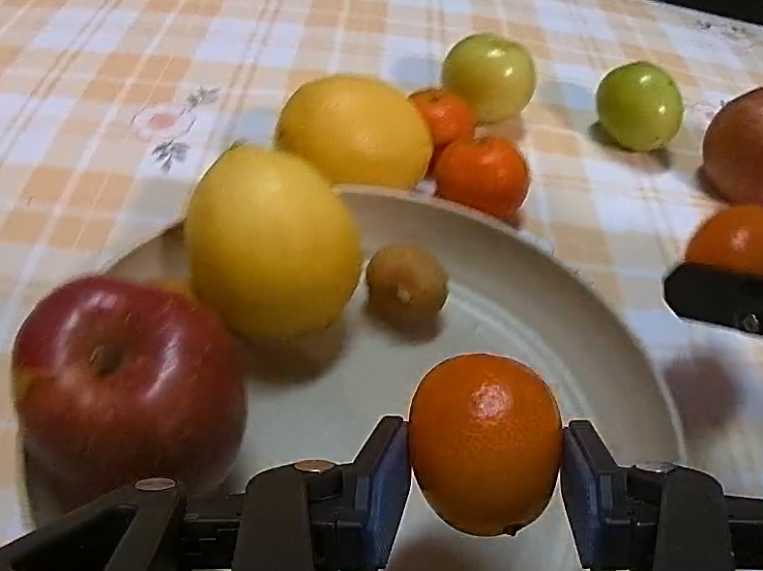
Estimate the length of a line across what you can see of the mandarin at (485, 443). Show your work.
Actual span ~ 3.8 cm
Opposite edges: (485, 353), (485, 536)
Span in the image = 536 - 353 = 183 px
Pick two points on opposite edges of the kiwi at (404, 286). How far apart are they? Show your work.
Actual span ~ 2.9 cm
Opposite edges: (387, 326), (421, 249)
Span in the image = sqrt((421 - 387)**2 + (326 - 249)**2) = 84 px
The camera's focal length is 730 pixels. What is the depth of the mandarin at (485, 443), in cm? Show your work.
Depth = focal length * actual span / span in the image = 730 * 3.8 / 183 = 15.2 cm
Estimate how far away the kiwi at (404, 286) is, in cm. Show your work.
Depth = focal length * actual span / span in the image = 730 * 2.9 / 84 = 25.2 cm
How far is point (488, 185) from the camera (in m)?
0.294
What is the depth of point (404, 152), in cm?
27.8
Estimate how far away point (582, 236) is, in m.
0.321
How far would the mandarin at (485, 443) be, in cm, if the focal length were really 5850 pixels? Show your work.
Depth = focal length * actual span / span in the image = 5850 * 3.8 / 183 = 121.5 cm
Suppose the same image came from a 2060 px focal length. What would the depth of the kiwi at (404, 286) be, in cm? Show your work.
Depth = focal length * actual span / span in the image = 2060 * 2.9 / 84 = 71.1 cm
